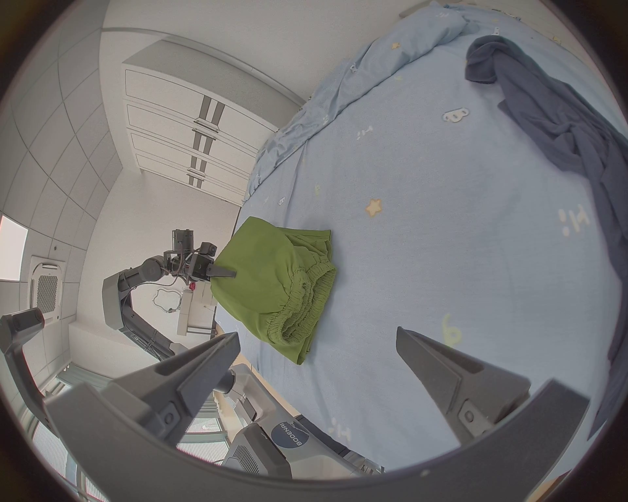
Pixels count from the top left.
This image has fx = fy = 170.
* **pixel (176, 304) observed depth (centimeters):** 271.0
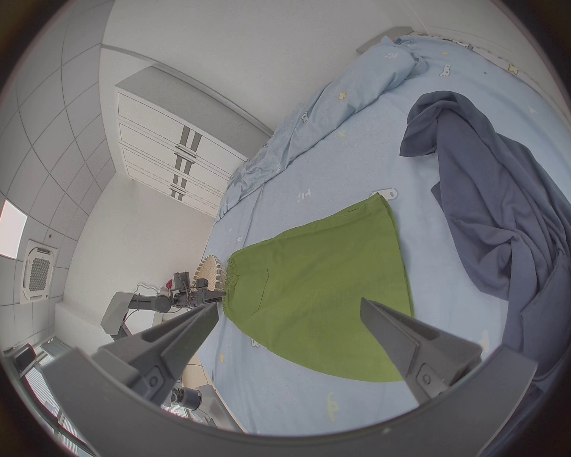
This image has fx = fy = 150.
* **pixel (219, 172) observed depth (centimeters):** 152.6
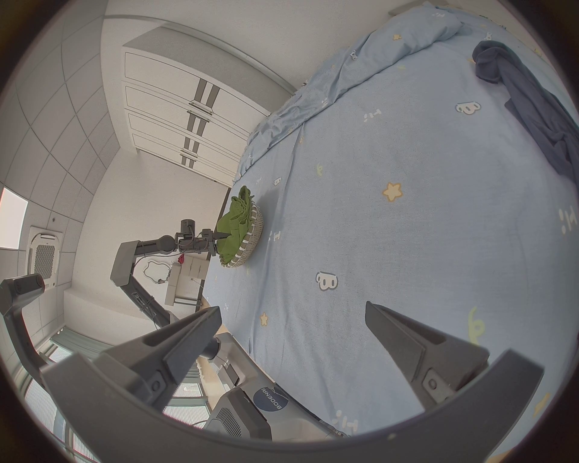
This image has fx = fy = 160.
* **pixel (156, 271) observed depth (centimeters):** 262.1
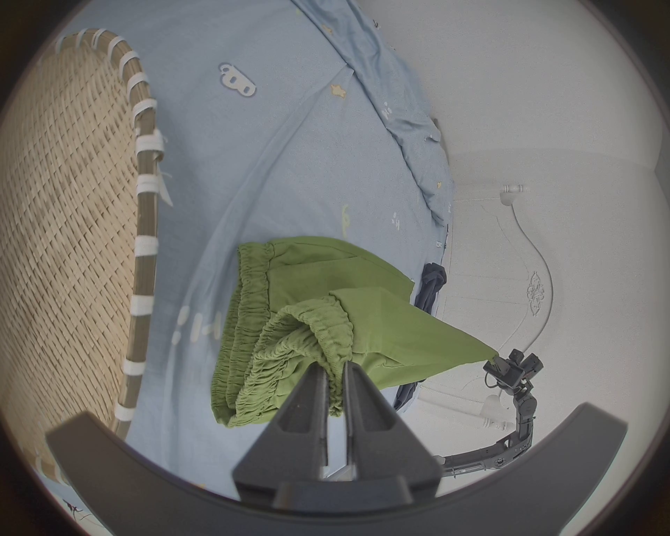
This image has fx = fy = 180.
* **pixel (381, 179) observed depth (centimeters):** 36.1
